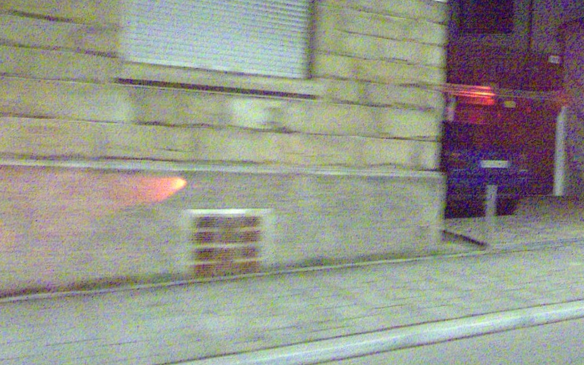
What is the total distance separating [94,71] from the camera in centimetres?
591

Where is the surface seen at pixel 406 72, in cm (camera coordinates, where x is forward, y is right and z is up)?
(684, 119, 110)

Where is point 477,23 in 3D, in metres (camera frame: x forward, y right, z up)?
(19.27, 5.59, 4.60)

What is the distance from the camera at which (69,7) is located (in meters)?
5.78

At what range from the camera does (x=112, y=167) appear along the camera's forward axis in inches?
235

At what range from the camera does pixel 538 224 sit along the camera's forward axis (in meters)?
8.61

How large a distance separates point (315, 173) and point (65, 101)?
7.33ft

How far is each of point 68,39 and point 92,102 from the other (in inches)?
20.4

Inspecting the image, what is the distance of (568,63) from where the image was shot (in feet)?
53.9

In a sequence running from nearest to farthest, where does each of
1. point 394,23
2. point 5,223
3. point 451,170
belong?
point 5,223 < point 394,23 < point 451,170

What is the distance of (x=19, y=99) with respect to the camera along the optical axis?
5.75m

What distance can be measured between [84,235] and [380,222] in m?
2.72

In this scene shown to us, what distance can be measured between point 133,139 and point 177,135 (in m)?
0.36

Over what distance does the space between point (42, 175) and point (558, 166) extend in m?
11.9

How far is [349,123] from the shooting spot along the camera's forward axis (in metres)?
6.69

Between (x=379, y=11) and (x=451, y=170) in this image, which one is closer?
(x=379, y=11)

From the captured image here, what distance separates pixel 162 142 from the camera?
241 inches

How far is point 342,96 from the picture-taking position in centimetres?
665

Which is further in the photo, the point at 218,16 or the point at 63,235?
the point at 218,16

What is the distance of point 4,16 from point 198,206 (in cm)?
210

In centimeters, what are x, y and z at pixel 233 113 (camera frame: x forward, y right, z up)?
(631, -51, 62)

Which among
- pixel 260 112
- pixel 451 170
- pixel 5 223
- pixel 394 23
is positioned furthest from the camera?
pixel 451 170
